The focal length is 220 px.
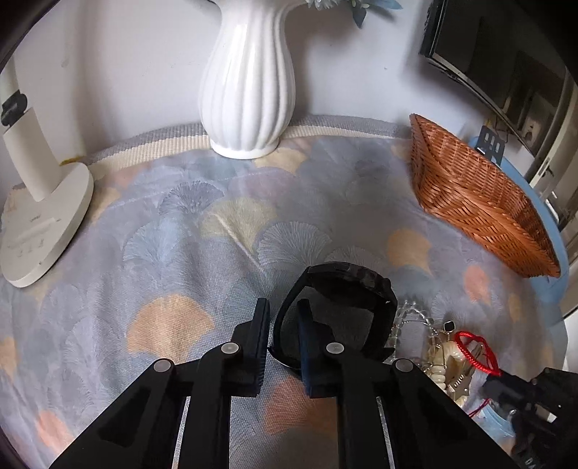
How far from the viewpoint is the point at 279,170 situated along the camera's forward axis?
209mm

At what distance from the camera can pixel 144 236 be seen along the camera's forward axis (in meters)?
0.14

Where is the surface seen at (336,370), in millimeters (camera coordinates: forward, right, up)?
(67, 17, -47)

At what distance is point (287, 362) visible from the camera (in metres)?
0.11

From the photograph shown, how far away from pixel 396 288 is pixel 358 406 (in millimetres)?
119

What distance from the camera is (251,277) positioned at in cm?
14.0

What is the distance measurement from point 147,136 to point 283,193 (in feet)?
0.60

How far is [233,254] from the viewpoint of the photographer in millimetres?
148

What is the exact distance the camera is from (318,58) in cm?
22.4

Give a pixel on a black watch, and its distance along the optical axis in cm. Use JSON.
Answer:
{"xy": [347, 285], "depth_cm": 11.3}

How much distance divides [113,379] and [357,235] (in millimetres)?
204

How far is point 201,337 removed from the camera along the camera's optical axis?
111 millimetres

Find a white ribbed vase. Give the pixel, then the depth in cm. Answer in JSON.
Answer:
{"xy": [246, 89], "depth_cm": 14.8}

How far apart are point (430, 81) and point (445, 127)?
0.490ft

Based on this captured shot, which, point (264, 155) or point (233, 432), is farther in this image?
point (264, 155)

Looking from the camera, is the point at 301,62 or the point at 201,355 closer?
the point at 201,355

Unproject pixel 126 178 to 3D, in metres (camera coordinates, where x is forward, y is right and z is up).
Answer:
(0.175, -0.162, 0.059)

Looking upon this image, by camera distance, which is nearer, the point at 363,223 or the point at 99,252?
the point at 99,252

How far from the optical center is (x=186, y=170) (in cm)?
18.9
